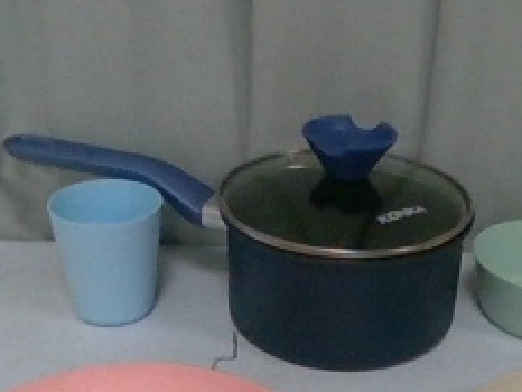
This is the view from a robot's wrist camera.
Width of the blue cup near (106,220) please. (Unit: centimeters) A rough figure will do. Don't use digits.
seven centimetres
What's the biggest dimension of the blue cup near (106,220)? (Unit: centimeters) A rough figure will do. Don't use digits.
ten centimetres
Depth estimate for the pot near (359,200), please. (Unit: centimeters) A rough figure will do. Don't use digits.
fifty-eight centimetres
